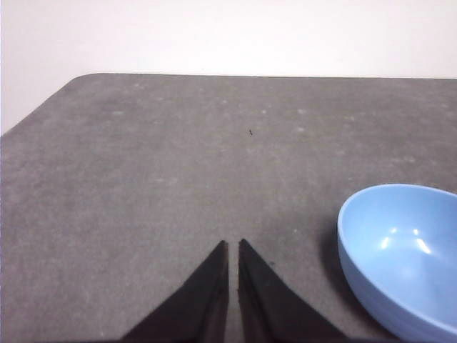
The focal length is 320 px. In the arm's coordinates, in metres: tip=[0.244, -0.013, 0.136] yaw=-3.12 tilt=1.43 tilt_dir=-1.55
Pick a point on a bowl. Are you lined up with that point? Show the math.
Bowl: pixel (403, 253)
Where the gripper would land, going straight down: below the image
Gap right in the image ≈ 0.141 m
Gap up in the image ≈ 0.114 m
Image right, in the arm's axes = (cos(yaw), sin(yaw)) = (cos(-3.12), sin(-3.12)) = (-1.000, -0.022)
Image up, in the arm's axes = (-sin(yaw), cos(yaw)) = (0.022, -1.000)
Move = gap right * image right + gap up * image up = 0.141 * (-1.000, -0.022) + 0.114 * (0.022, -1.000) = (-0.138, -0.117) m
New position = tip + move = (0.244, -0.013) + (-0.138, -0.117) = (0.106, -0.130) m
Length of the move = sqrt((-0.138)^2 + (-0.117)^2) = 0.181 m
Lined up (within 0.02 m)? 0.181 >= 0.02, so no
